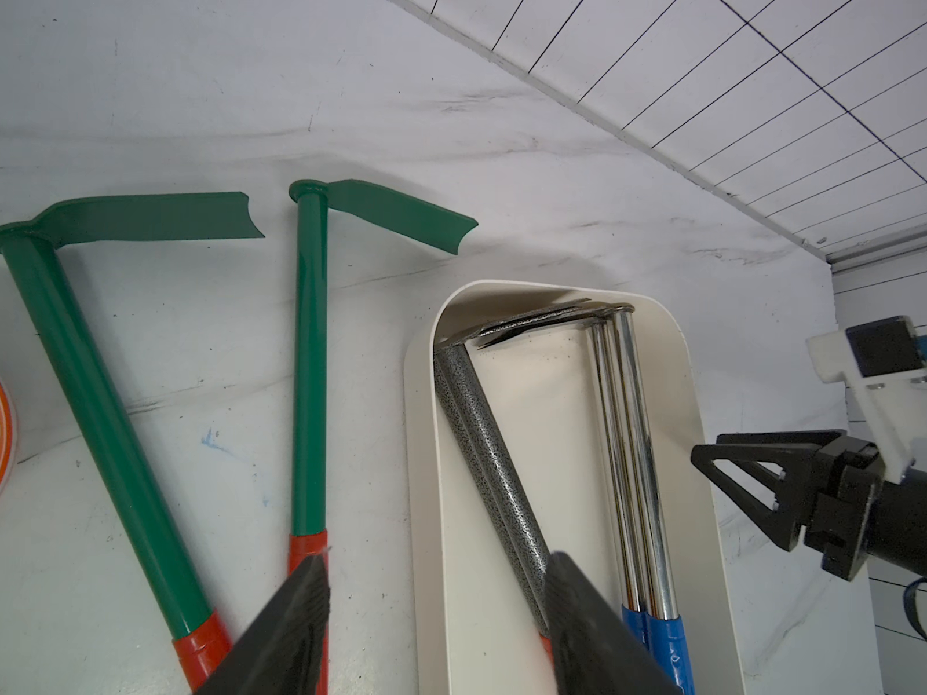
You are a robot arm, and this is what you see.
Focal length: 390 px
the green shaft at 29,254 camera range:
21 centimetres.
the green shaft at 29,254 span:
22 centimetres.
